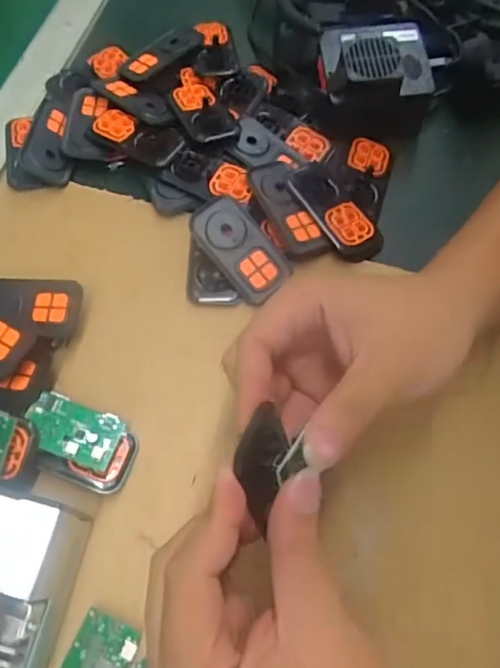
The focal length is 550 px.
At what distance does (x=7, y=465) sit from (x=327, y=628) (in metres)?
0.19

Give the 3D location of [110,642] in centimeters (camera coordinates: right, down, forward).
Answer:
(-7.2, 15.8, 29.2)

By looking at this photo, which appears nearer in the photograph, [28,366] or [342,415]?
[342,415]

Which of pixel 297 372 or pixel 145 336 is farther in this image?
pixel 145 336

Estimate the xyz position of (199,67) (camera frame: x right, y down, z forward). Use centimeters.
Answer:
(-4.2, -22.0, 44.2)

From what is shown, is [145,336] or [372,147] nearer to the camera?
[145,336]

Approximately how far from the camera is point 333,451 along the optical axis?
23.4cm

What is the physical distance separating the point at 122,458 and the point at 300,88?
319 mm

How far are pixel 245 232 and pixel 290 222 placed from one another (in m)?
0.03

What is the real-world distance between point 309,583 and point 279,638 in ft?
0.07

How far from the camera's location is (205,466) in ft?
1.09

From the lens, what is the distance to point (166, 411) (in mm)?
347

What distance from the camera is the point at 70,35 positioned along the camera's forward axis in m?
0.48

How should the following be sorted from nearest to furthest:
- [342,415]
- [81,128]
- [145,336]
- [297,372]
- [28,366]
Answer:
1. [342,415]
2. [297,372]
3. [28,366]
4. [145,336]
5. [81,128]

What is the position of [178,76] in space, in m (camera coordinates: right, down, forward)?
(-0.059, -0.212, 0.438)

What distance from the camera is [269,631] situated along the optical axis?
0.707 feet

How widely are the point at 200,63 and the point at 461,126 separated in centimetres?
21.4

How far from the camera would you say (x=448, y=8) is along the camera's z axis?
1.469 feet

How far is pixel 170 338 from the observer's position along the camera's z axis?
1.198 feet

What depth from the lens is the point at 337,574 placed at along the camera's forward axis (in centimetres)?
31.5

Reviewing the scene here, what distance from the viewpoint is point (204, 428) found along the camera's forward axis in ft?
1.12

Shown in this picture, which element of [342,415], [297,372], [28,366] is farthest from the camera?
[28,366]

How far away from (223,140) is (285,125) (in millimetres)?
55
